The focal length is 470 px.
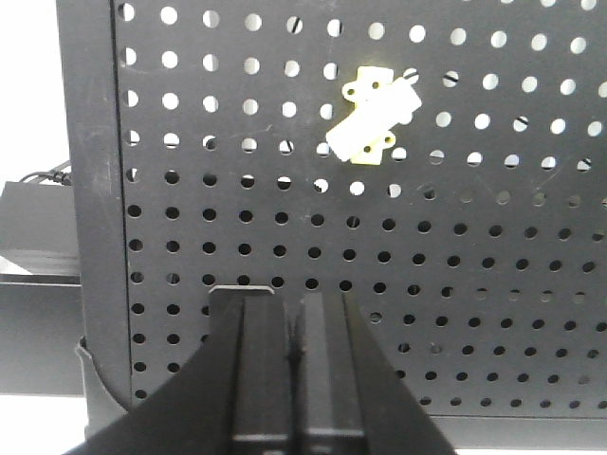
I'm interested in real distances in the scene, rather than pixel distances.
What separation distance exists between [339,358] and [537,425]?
0.662 feet

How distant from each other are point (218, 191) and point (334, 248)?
56mm

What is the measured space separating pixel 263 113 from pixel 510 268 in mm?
125

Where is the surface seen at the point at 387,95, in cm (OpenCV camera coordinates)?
(3.0, -3.6, 14.8)

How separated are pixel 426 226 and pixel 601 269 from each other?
0.312ft

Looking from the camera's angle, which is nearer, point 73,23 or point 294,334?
point 294,334

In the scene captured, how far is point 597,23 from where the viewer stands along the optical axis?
0.180 metres

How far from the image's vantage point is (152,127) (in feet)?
0.622

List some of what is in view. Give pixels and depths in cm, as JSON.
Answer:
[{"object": "pegboard", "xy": [474, 246], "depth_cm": 20.3}, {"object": "pale fitting", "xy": [373, 114], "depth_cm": 14.1}]

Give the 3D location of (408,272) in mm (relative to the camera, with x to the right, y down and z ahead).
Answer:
(51, 29, 209)

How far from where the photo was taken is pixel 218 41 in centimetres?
17.8

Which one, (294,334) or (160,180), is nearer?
(294,334)

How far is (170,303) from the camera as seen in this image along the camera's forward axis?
208mm

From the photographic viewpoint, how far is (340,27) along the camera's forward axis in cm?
15.8

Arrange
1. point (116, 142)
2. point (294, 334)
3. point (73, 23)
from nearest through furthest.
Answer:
point (294, 334)
point (73, 23)
point (116, 142)

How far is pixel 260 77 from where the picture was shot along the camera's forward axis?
0.590 ft

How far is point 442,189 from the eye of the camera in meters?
0.195

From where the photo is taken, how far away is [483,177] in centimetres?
20.4
